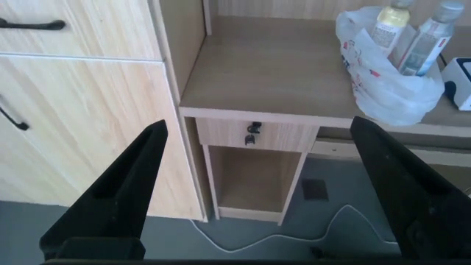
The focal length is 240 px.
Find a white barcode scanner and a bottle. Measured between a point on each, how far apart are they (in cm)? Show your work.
White barcode scanner: pixel (455, 73), depth ≈ 52.8 cm
Bottle: pixel (434, 34), depth ≈ 44.1 cm
Offset in the image plane ≈ 12.9 cm
Depth offset = 52.8 - 44.1 = 8.7 cm
Distance = sqrt(offset in the image plane^2 + depth offset^2) = sqrt(12.9^2 + 8.7^2) = 15.6 cm
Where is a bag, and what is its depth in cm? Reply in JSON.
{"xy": [396, 98], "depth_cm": 44.9}
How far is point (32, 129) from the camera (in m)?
0.633
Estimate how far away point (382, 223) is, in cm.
108.4
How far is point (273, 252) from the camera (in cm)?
101.3
